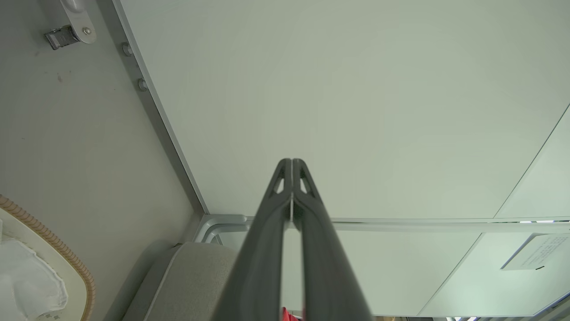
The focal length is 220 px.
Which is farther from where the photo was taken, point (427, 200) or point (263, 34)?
point (427, 200)

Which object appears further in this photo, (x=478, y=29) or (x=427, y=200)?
(x=427, y=200)

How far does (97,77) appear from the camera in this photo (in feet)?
1.65

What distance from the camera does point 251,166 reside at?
727 mm

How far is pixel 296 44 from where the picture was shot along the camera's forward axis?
1.647 ft

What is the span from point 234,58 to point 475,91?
0.59m

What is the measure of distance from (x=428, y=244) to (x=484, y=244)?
206mm

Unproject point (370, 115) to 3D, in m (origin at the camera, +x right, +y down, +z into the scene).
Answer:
(0.229, -0.100, 0.580)

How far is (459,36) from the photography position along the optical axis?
1.470 ft

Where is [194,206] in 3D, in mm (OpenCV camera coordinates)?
(-392, 233, 933)

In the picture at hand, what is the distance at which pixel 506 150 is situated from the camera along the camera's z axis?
58.1cm

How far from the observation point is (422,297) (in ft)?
3.54

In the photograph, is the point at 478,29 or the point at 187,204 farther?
the point at 187,204

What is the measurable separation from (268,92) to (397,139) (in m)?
0.38

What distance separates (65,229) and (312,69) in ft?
2.12

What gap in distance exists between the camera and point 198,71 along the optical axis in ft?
1.83

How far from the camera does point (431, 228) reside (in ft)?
2.57

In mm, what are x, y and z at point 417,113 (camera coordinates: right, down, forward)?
(345, -103, 556)

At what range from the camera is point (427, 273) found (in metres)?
0.95

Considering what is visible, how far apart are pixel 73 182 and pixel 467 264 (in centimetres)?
137.1

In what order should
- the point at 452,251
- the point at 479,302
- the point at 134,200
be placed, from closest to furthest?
the point at 134,200 < the point at 452,251 < the point at 479,302

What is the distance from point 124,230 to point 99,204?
0.11 meters

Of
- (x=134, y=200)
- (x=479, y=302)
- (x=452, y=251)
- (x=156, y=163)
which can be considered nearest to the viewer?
(x=134, y=200)
